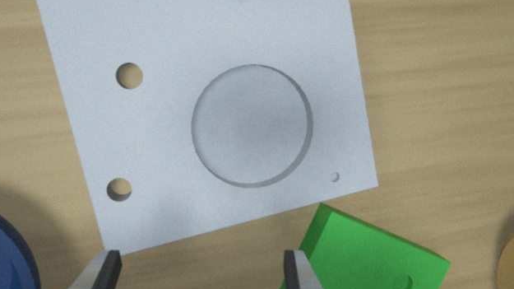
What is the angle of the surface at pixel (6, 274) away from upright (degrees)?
90

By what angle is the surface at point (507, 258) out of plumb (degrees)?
0

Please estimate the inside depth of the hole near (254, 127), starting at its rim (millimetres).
9

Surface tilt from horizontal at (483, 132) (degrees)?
0

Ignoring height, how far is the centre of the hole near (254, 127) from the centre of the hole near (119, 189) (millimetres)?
61

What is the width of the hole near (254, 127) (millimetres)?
53

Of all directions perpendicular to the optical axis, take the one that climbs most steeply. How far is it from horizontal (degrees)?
15

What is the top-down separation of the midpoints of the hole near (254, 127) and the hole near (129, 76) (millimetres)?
55

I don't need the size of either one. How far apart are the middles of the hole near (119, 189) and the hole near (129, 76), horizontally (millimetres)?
46

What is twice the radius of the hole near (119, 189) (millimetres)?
10

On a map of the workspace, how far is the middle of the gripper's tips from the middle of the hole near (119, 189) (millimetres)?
29

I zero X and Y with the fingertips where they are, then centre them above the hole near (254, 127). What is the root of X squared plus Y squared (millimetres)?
36

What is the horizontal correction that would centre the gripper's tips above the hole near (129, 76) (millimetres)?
51

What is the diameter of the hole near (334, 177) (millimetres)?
5

